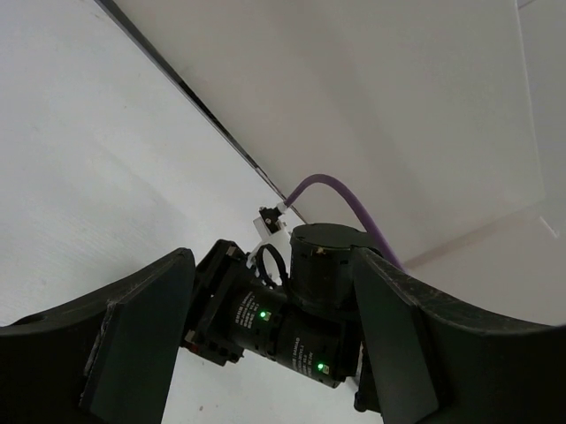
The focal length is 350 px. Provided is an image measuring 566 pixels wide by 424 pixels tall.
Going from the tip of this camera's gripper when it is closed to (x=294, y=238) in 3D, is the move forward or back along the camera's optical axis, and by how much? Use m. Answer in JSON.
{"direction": "forward", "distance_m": 0.092}

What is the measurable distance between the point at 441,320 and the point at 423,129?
29.60 inches

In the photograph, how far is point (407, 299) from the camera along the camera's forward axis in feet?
0.283

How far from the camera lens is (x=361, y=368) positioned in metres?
0.239

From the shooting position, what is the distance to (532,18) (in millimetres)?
597

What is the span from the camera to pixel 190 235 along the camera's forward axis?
471 mm

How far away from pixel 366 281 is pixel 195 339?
0.195m

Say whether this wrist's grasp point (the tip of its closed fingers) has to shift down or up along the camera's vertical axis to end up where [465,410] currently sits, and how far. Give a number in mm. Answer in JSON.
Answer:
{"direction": "down", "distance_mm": 19}

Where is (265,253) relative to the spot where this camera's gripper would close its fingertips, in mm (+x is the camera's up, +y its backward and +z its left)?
(-18, -181, 13)

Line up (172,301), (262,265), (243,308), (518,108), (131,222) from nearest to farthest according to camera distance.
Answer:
1. (172,301)
2. (243,308)
3. (262,265)
4. (131,222)
5. (518,108)

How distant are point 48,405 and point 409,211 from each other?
0.919 metres

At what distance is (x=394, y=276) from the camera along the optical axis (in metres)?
0.105

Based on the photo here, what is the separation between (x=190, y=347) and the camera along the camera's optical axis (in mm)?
284

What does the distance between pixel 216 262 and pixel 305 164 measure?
1.738 ft

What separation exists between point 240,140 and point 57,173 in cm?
44.7

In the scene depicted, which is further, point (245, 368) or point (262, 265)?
point (245, 368)

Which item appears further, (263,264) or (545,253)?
(545,253)

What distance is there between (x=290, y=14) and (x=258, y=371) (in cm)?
56.4

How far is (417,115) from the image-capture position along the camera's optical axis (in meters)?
0.717

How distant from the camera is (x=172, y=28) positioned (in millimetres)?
593

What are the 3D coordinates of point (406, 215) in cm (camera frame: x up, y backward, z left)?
(0.5, -91.4, -32.0)

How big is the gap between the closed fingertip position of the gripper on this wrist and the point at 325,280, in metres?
0.094

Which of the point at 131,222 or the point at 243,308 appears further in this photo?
the point at 131,222

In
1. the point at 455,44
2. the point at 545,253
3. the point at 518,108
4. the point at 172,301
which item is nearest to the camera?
the point at 172,301

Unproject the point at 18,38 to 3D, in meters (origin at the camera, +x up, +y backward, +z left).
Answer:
(0.194, -0.371, 0.289)

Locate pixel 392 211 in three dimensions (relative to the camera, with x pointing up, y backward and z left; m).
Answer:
(0.014, -0.902, -0.279)

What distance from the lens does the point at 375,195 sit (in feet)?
2.839
